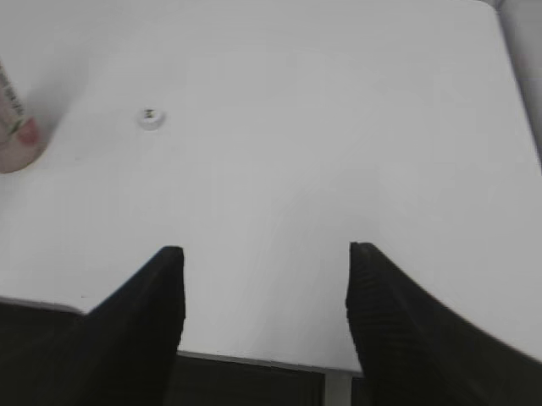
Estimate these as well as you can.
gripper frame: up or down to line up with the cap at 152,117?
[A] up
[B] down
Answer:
B
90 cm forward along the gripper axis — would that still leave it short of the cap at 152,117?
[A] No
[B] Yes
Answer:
A
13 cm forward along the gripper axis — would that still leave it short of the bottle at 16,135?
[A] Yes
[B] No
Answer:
A
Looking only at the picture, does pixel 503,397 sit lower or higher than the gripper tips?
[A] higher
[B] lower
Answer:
B
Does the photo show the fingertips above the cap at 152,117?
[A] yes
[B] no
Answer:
B
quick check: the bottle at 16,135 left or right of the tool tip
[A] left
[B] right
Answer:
A
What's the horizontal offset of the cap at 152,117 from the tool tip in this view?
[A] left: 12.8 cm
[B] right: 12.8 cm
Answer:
A
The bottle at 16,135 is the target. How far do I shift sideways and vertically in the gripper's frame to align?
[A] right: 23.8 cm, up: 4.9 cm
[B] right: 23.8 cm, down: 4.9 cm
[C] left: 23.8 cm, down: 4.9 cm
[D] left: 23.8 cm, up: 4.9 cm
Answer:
C
